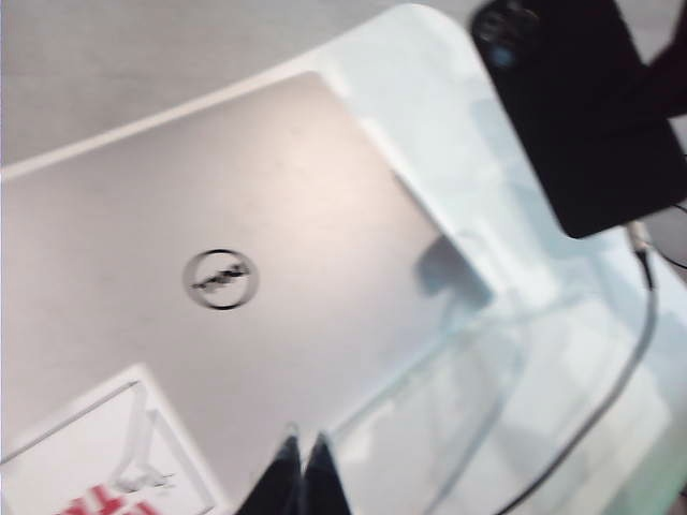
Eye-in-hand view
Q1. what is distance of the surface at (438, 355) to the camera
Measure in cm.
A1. About 34.5cm from the camera.

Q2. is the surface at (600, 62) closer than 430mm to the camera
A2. Yes.

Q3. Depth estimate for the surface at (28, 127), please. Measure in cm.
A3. I'd say 103.3cm.

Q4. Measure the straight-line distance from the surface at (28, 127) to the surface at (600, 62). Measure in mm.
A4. It's about 1126mm.

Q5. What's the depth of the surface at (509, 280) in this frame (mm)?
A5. Depth: 391mm.

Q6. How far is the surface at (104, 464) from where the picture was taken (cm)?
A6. 24.5cm or so.

